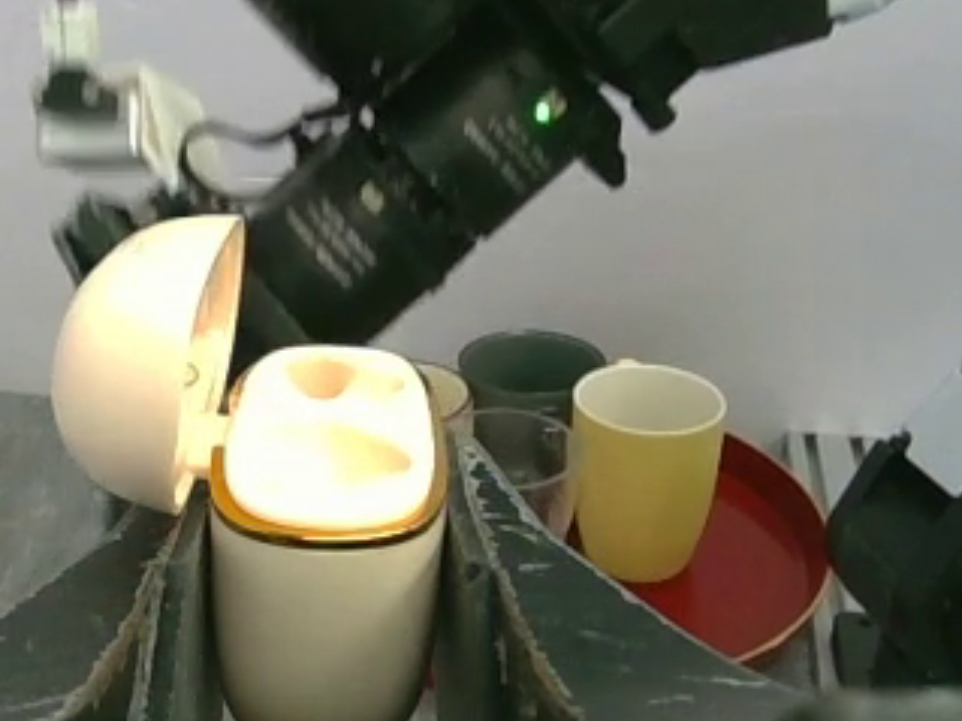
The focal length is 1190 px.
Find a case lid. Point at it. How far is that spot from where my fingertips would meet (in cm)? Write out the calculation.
Where the fingertips would meet: pixel (336, 466), depth ≈ 14.9 cm
Case lid: pixel (146, 330), depth ≈ 11.3 cm
Forward = object depth − fingertip depth = 11.3 − 14.9 = -3.6 cm
Right of the fingertips ≈ -1.8 cm
Down from the fingertips ≈ -1.7 cm
Straight-line distance = √(forward² + right² + down²) = √((-3.6)² + (-1.8)² + (-1.7)²) = 4.4 cm
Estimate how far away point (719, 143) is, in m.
0.746
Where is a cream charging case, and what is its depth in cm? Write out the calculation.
Pixel: (321, 466)
Opposite edges: (134, 237), (418, 693)
Span in pixels = √((418 − 134)² + (693 − 237)²) = 537 px
Physical span ≈ 5.4 cm
Distance = focal length × physical span ÷ span in pixels = 1190 × 5.4 ÷ 537 = 12.0 cm
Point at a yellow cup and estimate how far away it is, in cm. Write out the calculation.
Pixel: (649, 420)
Opposite edges: (649, 366), (649, 580)
Span in pixels = 580 − 366 = 214 px
Physical span ≈ 11.8 cm
Distance = focal length × physical span ÷ span in pixels = 1190 × 11.8 ÷ 214 = 65.6 cm
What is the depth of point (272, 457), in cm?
11.2
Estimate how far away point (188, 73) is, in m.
0.821
